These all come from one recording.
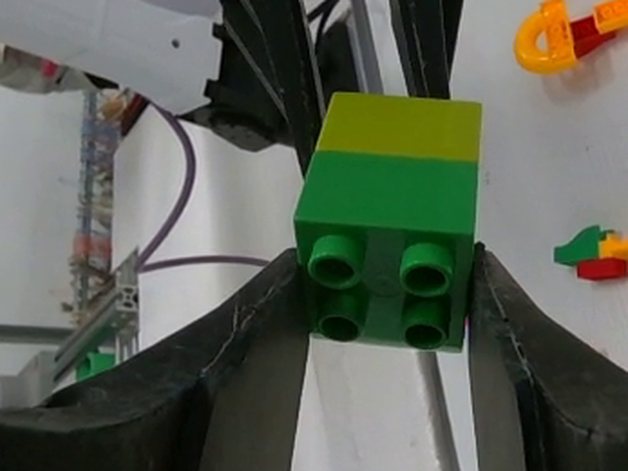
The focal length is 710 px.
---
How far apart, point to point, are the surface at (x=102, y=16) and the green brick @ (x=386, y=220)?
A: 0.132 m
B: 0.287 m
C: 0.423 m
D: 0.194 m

C: 0.423 m

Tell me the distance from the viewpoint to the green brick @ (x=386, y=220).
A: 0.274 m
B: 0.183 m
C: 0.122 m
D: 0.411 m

C: 0.122 m

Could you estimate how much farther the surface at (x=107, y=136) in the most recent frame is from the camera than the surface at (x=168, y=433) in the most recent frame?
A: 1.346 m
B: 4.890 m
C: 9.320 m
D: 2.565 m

D: 2.565 m

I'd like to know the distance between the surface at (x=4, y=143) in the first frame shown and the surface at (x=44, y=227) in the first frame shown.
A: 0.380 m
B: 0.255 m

A: 0.380 m

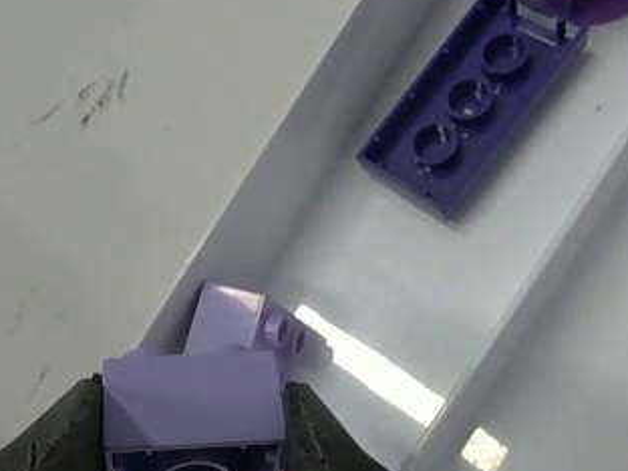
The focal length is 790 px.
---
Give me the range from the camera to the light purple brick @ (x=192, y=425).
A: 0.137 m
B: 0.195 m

A: 0.137 m

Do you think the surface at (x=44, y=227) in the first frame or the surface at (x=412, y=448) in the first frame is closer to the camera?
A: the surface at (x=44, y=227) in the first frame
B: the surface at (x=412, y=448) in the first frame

B: the surface at (x=412, y=448) in the first frame

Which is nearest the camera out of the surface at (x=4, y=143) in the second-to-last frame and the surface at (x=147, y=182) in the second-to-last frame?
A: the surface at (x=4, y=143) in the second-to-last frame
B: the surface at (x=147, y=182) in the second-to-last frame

B: the surface at (x=147, y=182) in the second-to-last frame

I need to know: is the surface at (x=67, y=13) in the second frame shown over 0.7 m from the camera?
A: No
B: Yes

A: No

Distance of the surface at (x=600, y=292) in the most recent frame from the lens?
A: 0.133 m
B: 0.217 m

B: 0.217 m

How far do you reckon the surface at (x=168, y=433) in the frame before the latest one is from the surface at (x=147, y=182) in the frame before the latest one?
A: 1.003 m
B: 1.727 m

A: 1.003 m

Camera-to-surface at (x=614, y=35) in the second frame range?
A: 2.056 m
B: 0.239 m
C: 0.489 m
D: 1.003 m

B: 0.239 m

